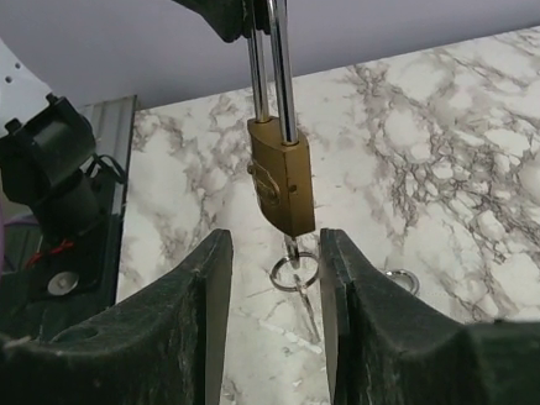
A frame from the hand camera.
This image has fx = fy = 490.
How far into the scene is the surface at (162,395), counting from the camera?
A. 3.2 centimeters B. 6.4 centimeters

B. 6.4 centimeters

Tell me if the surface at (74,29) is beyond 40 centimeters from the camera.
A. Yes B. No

A. Yes

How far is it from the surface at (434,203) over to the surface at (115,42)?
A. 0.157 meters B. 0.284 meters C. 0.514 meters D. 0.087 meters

C. 0.514 meters

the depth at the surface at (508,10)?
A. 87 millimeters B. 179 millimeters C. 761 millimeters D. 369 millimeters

C. 761 millimeters

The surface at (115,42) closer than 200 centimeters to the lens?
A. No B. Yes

B. Yes

